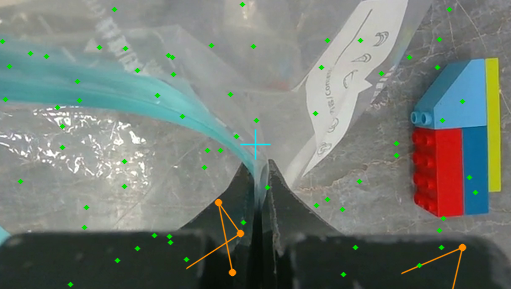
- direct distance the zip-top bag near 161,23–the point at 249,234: 9.0 inches
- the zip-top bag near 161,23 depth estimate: 10.5 inches
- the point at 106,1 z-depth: 10.3 inches
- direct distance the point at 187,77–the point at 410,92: 6.8 inches
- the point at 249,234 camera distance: 3.1 inches
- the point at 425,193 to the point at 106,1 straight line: 10.9 inches
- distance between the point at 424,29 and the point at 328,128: 4.3 inches
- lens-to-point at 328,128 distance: 10.9 inches
